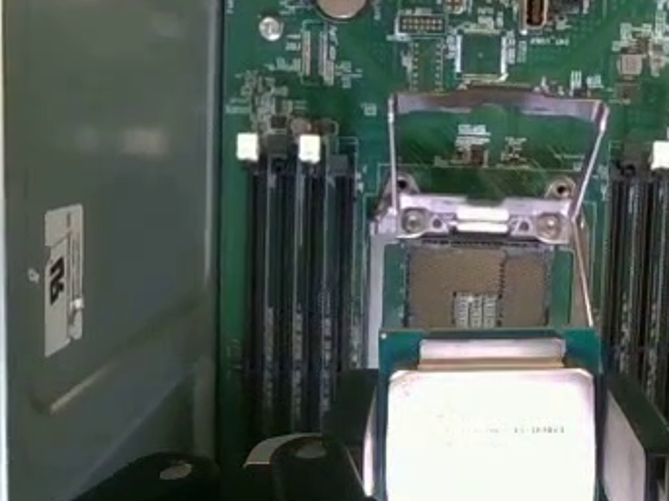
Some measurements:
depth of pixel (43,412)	6.6 inches
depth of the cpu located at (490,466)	5.5 inches
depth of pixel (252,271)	10.7 inches
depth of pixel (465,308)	10.3 inches
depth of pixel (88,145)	6.9 inches
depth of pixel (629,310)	10.1 inches
